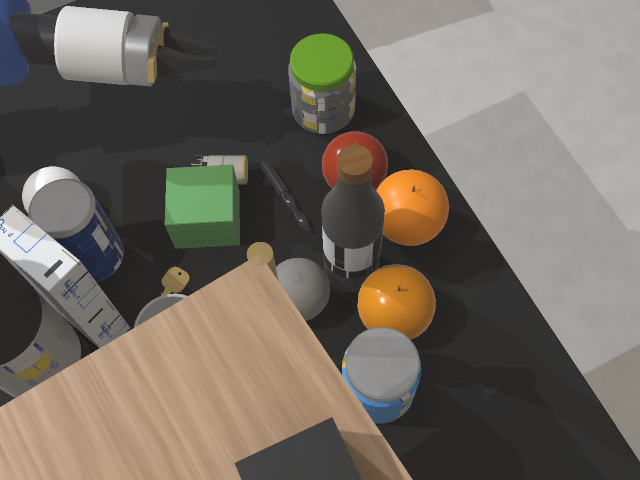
Measure the key seen at (174, 280) to the jar seen at (382, 372), straight line.
273 mm

Estimate depth: the jar seen at (382, 372).
725 mm

How far away does the key seen at (174, 280) sit from the point where this was shot?
872 mm

